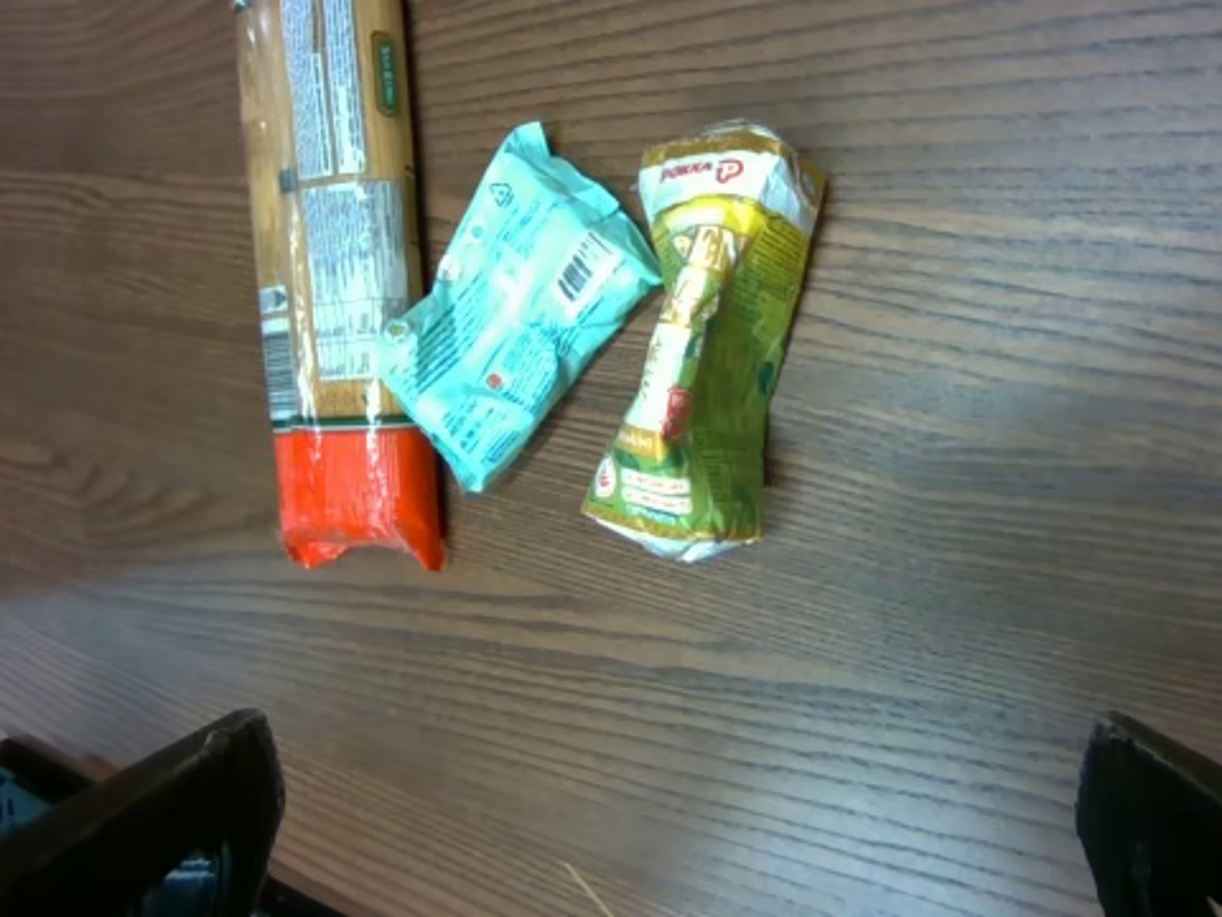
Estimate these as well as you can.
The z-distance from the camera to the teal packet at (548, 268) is 30.6 centimetres.
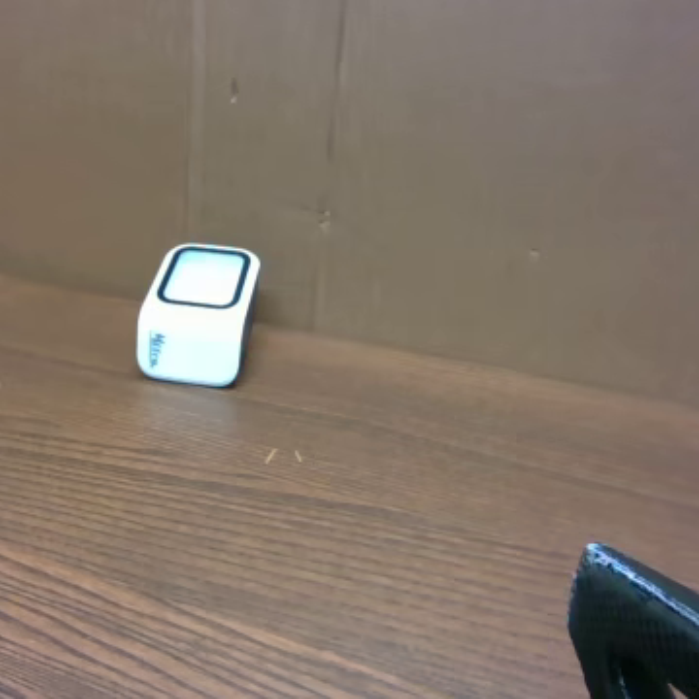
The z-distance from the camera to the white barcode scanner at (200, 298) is 54.3 centimetres.
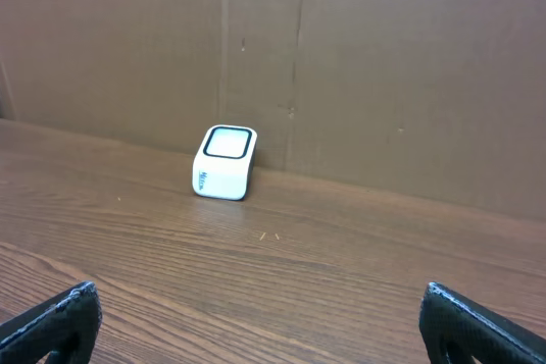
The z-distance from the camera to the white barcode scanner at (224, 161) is 52.7 centimetres.
